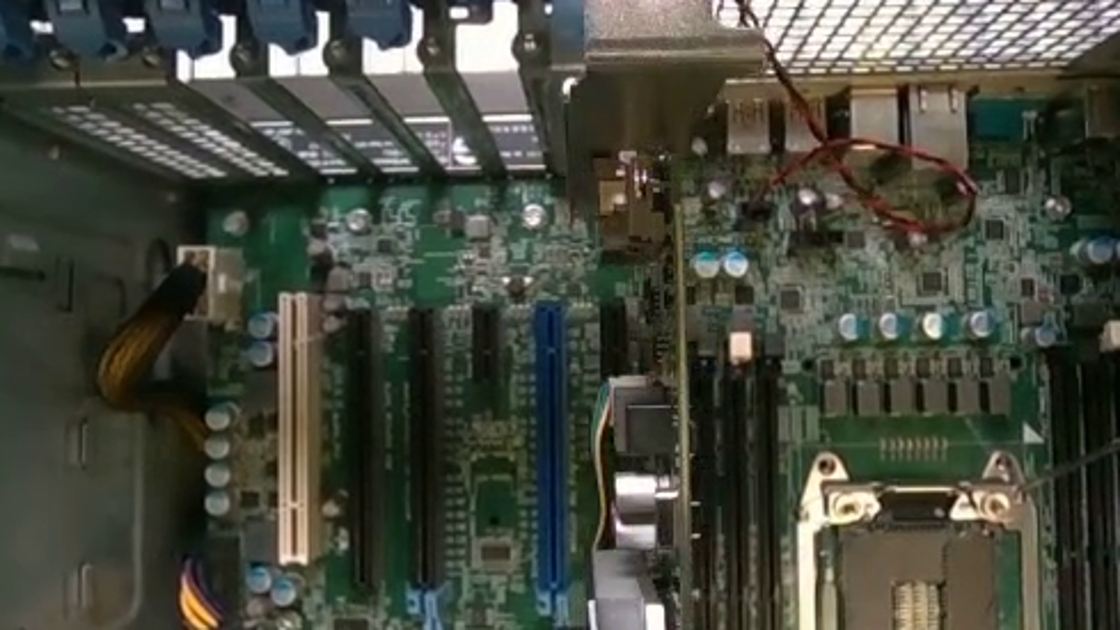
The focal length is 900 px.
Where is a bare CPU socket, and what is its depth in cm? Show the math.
Pixel: (917, 608)
Endpoints: (800, 608), (1031, 608)
Apparent span = 1031 - 800 = 231 px
Real span ~ 7.3 cm
Depth = focal length * real span / apparent span = 900 * 7.3 / 231 = 28.4 cm
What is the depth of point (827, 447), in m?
0.291
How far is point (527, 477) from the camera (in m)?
0.295
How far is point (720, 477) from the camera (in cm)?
28.9
